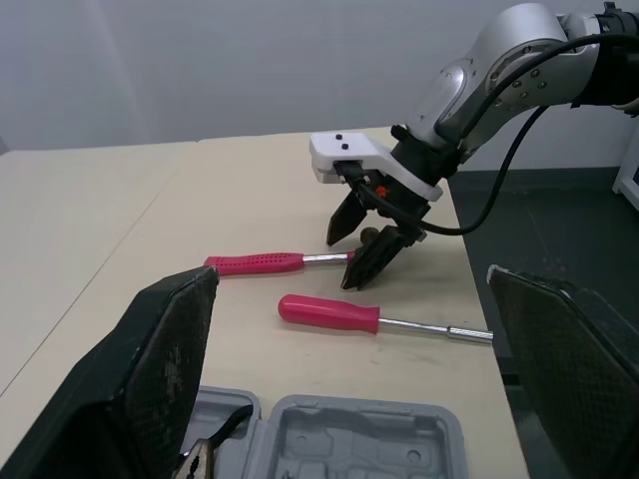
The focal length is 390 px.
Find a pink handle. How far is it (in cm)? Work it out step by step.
Position in the image: (303, 309)
Opposite edges: (279, 306), (377, 321)
Span in pixels = √((377 - 279)² + (321 - 306)²) = 99 px
True span ≈ 8.2 cm
Distance from the camera = focal length · true span / span in pixels = 390 · 8.2 / 99 = 32.3 cm
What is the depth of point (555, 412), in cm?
7.6
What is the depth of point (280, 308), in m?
0.328
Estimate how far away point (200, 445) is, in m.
0.249
